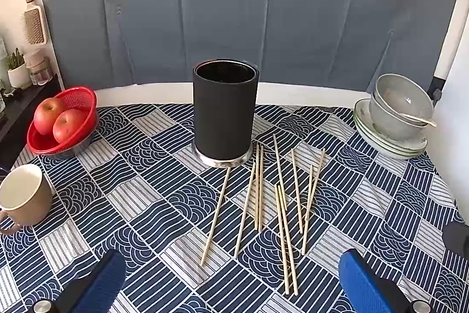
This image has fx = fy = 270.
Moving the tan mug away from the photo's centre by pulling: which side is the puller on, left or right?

left

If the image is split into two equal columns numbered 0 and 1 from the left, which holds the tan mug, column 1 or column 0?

column 0

